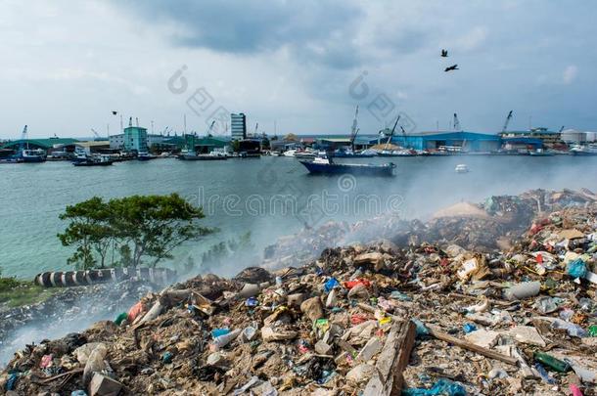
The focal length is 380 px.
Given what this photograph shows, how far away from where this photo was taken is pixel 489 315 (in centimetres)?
479

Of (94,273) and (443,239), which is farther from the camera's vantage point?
(94,273)

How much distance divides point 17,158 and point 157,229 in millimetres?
80949

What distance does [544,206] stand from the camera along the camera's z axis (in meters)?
11.9

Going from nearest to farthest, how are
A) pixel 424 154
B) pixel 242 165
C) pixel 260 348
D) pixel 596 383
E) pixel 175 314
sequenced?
1. pixel 596 383
2. pixel 260 348
3. pixel 175 314
4. pixel 242 165
5. pixel 424 154

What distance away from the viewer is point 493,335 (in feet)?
13.3

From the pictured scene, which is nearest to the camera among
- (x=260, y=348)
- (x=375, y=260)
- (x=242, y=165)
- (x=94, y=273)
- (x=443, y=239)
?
(x=260, y=348)

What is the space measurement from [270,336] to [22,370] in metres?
2.97

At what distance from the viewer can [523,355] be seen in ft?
12.2

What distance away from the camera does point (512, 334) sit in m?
4.14

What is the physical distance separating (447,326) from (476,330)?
0.31 m

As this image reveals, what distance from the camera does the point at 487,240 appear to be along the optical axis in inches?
355

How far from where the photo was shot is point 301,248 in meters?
11.0

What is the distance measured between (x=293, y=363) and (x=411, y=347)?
3.99 feet

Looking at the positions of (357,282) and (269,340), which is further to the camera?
(357,282)

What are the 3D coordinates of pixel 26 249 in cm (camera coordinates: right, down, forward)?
(-1204, 230, 1698)

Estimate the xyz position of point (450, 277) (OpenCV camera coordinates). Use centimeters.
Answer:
(252, 131, 634)

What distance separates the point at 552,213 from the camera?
34.3ft

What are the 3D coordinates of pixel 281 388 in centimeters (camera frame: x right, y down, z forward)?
(-16, 180, 362)

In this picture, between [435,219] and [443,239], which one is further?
[435,219]

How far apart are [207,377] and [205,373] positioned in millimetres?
78

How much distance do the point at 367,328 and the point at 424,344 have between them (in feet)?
2.06

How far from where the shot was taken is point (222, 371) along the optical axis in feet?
13.4
